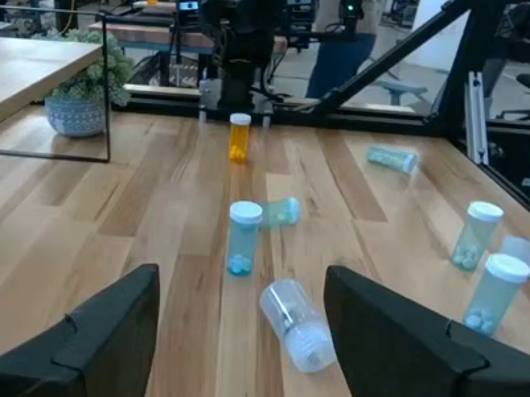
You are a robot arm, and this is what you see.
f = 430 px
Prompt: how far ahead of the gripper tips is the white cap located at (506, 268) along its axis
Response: The white cap located at (506, 268) is 174 mm ahead.

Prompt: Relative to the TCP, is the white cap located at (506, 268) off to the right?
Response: Yes.

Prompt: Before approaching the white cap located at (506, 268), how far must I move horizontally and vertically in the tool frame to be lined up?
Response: The in-plane displacement from the gripper axis to the white cap located at (506, 268) amounts to 199 mm to the right and 85 mm down.

